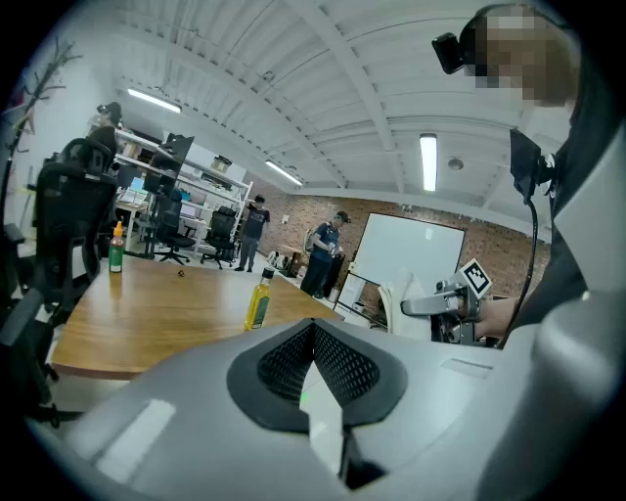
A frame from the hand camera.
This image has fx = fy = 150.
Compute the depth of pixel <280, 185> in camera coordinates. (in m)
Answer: Roughly 4.653 m.
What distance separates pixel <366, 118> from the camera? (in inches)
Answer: Roughly 63.0 in.
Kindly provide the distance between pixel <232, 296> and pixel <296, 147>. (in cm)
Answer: Roughly 333.8 cm.
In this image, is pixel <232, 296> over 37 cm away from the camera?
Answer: Yep.
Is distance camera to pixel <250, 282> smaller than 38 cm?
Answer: Nope.
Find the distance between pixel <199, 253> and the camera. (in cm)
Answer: Roughly 271.2 cm.
